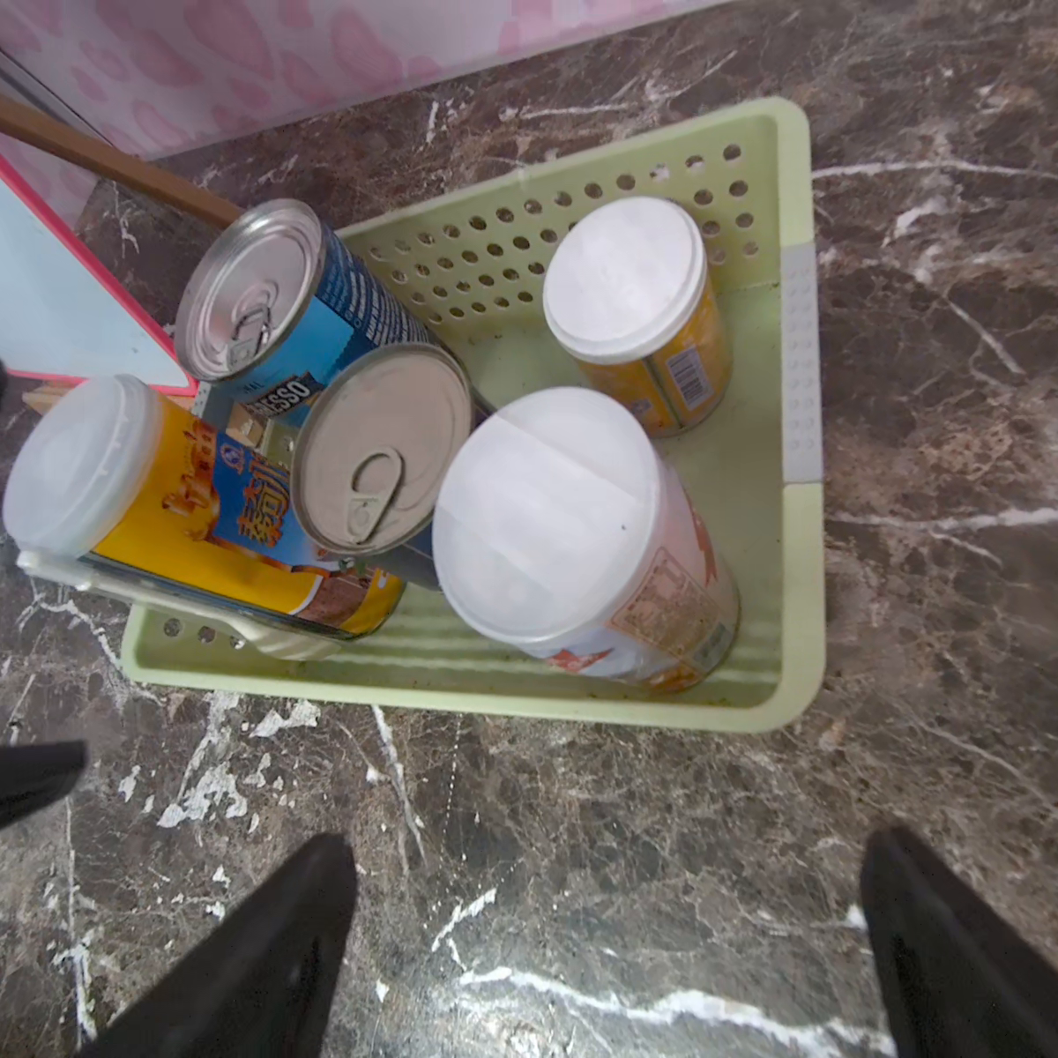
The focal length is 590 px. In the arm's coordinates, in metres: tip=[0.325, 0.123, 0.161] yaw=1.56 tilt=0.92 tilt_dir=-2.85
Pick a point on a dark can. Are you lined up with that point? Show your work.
Dark can: at (398, 413)
Where the gripper would land if it went straight down: (748, 828)
Offset right in the picture ≈ -0.089 m
Offset up in the picture ≈ 0.121 m
Picture right, in the arm's axes = (cos(yaw), sin(yaw)) = (cos(1.56), sin(1.56)) = (0.011, 1.000)
Picture up, in the arm's axes = (-sin(yaw), cos(yaw)) = (-1.000, 0.011)
Move = offset right × picture right + offset up × picture up = -0.089 × (0.011, 1.000) + 0.121 × (-1.000, 0.011) = (-0.122, -0.088) m
Target = tip + move = (0.325, 0.123) + (-0.122, -0.088) = (0.203, 0.035) m
Distance to move = √((-0.122)² + (-0.088)²) = 0.150 m
Lined up (within 0.02 m)? 0.150 ≥ 0.02, so no
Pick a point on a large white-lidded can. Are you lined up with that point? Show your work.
Large white-lidded can: at (580, 567)
Where the gripper would land if it went straight down: (748, 828)
Offset right in the picture ≈ -0.017 m
Offset up in the picture ≈ 0.058 m
Picture right, in the arm's axes = (cos(yaw), sin(yaw)) = (cos(1.56), sin(1.56)) = (0.011, 1.000)
Picture up, in the arm's axes = (-sin(yaw), cos(yaw)) = (-1.000, 0.011)
Move = offset right × picture right + offset up × picture up = -0.017 × (0.011, 1.000) + 0.058 × (-1.000, 0.011) = (-0.058, -0.016) m
Target = tip + move = (0.325, 0.123) + (-0.058, -0.016) = (0.267, 0.107) m
Distance to move = √((-0.058)² + (-0.016)²) = 0.060 m
Lined up (within 0.02 m)? 0.060 ≥ 0.02, so no
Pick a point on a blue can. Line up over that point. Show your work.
Blue can: at (286, 310)
Where the gripper would land if it went straight down: (748, 828)
Offset right in the picture ≈ -0.157 m
Offset up in the picture ≈ 0.183 m
Picture right, in the arm's axes = (cos(yaw), sin(yaw)) = (cos(1.56), sin(1.56)) = (0.011, 1.000)
Picture up, in the arm's axes = (-sin(yaw), cos(yaw)) = (-1.000, 0.011)
Move = offset right × picture right + offset up × picture up = -0.157 × (0.011, 1.000) + 0.183 × (-1.000, 0.011) = (-0.185, -0.155) m
Target = tip + move = (0.325, 0.123) + (-0.185, -0.155) = (0.140, -0.032) m
Distance to move = √((-0.185)² + (-0.155)²) = 0.241 m
Lined up to begin with (within 0.02 m)? 0.241 ≥ 0.02, so no
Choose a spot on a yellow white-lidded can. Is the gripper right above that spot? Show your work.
Yellow white-lidded can: at (627, 292)
Where the gripper would land if it went straight down: (748, 828)
Offset right in the picture ≈ -0.017 m
Offset up in the picture ≈ 0.174 m
Picture right, in the arm's axes = (cos(yaw), sin(yaw)) = (cos(1.56), sin(1.56)) = (0.011, 1.000)
Picture up, in the arm's axes = (-sin(yaw), cos(yaw)) = (-1.000, 0.011)
Move = offset right × picture right + offset up × picture up = -0.017 × (0.011, 1.000) + 0.174 × (-1.000, 0.011) = (-0.174, -0.015) m
Target = tip + move = (0.325, 0.123) + (-0.174, -0.015) = (0.151, 0.108) m
Distance to move = √((-0.174)² + (-0.015)²) = 0.175 m
Lined up (within 0.02 m)? 0.175 ≥ 0.02, so no
